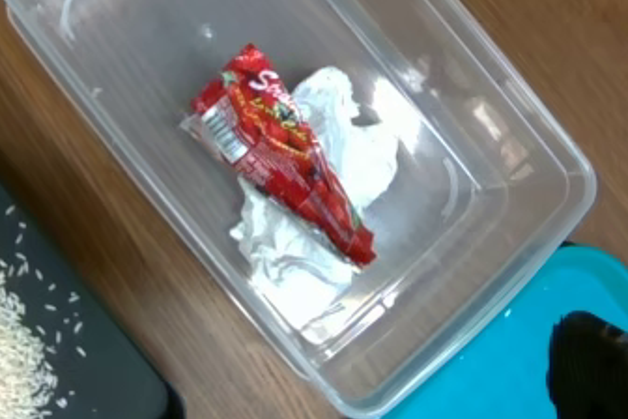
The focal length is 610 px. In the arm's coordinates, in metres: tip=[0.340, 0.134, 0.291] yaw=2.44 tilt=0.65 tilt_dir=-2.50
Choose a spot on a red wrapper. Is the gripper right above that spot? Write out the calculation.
Red wrapper: at (247, 122)
Where the gripper would land: (180, 255)
Offset right in the image ≈ 0.032 m
Offset up in the image ≈ 0.075 m
Image right, in the arm's axes = (cos(yaw), sin(yaw)) = (cos(2.44), sin(2.44)) = (-0.764, 0.645)
Image up, in the arm's axes = (-sin(yaw), cos(yaw)) = (-0.645, -0.764)
Move = offset right × image right + offset up × image up = 0.032 × (-0.764, 0.645) + 0.075 × (-0.645, -0.764) = (-0.073, -0.037) m
Target = tip + move = (0.340, 0.134) + (-0.073, -0.037) = (0.267, 0.097) m
Distance to move = √((-0.073)² + (-0.037)²) = 0.082 m
Lined up (within 0.02 m)? 0.082 ≥ 0.02, so no
